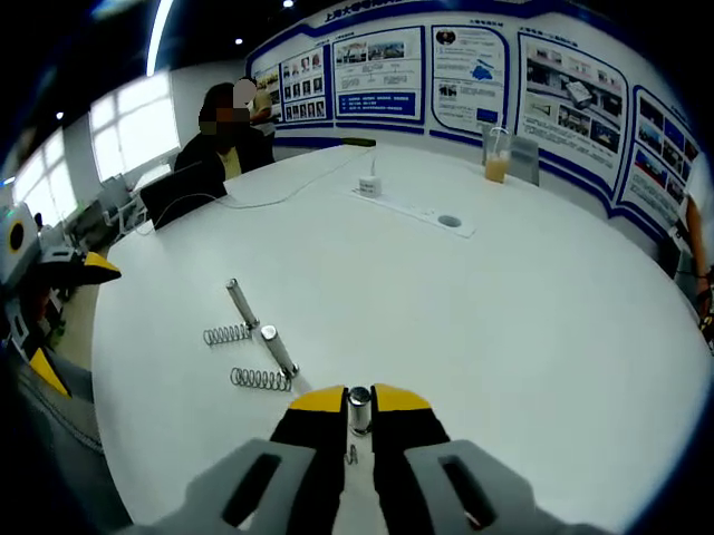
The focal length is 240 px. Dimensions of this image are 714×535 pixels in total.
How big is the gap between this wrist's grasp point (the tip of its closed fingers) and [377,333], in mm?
88

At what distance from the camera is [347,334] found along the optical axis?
0.212 m

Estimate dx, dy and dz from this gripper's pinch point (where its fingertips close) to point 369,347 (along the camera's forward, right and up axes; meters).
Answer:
(0.075, 0.004, -0.002)

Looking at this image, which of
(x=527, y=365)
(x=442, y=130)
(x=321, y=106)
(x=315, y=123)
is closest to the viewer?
(x=527, y=365)

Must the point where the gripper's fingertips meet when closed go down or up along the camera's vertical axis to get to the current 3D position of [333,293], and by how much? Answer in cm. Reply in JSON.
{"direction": "up", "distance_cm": 4.2}

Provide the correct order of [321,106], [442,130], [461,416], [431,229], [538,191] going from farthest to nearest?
[321,106]
[442,130]
[538,191]
[431,229]
[461,416]

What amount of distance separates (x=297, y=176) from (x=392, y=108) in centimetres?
200.6

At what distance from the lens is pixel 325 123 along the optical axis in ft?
8.454

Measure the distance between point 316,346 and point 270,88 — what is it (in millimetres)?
4336

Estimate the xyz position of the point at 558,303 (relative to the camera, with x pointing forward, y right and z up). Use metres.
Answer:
(0.226, 0.259, -0.037)

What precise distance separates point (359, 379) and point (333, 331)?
5.5 centimetres

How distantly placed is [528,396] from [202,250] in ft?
1.571

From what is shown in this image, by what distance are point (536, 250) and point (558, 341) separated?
194mm

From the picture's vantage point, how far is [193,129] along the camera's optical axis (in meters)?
2.839

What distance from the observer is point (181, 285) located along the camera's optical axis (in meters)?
0.263

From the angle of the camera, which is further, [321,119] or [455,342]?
[321,119]

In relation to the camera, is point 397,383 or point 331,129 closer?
point 397,383

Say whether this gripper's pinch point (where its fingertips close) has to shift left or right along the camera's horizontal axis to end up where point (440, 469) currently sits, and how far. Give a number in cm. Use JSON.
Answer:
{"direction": "right", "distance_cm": 1.7}

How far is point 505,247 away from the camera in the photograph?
32.0 cm

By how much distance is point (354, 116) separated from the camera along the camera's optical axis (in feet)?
7.419

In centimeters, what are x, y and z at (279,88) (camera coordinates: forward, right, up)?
(264.0, -128.0, 293.8)

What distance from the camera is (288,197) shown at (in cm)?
47.2

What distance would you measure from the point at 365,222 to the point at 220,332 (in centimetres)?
26.9

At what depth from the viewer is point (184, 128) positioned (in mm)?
2689

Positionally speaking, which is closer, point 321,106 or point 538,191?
point 538,191

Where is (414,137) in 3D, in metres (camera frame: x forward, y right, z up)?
(1.985, 0.526, 1.363)

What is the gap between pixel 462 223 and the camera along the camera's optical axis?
37.5cm
